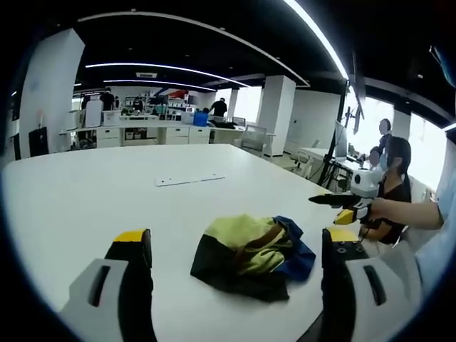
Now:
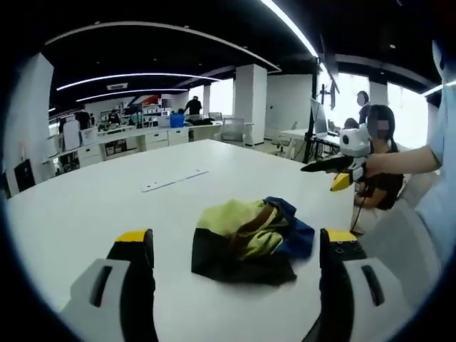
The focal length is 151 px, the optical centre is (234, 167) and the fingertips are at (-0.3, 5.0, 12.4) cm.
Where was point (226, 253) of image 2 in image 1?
[229, 265]
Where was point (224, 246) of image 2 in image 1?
[229, 257]
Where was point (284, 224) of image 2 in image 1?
[289, 246]
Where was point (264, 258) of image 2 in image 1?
[263, 276]
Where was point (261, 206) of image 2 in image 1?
[270, 224]
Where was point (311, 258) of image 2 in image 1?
[307, 281]
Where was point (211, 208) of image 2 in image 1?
[223, 218]
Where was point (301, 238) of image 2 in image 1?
[301, 261]
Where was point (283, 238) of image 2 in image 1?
[285, 259]
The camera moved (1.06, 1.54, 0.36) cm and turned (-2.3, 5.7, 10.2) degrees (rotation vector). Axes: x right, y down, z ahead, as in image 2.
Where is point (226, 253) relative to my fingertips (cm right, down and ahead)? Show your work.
In image 1: (229, 265)
Lens distortion: too large to triangulate
Depth by eye ≈ 21.3 cm
Right of the camera ≈ -1.4 cm
Down from the camera ≈ 13.9 cm
From the fingertips = (right, down, depth) − fingertips = (-1.4, 13.9, 21.3) − (-0.3, 5.0, 12.4) = (-1.1, 8.9, 8.9) cm
Between the fingers? no
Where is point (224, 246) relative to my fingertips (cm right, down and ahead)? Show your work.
In image 1: (229, 257)
Lens distortion: too large to triangulate
Depth by eye ≈ 21.8 cm
Right of the camera ≈ -1.8 cm
Down from the camera ≈ 12.7 cm
From the fingertips = (right, down, depth) − fingertips = (-1.8, 12.7, 21.8) − (-0.3, 5.0, 12.4) = (-1.5, 7.7, 9.4) cm
Between the fingers? no
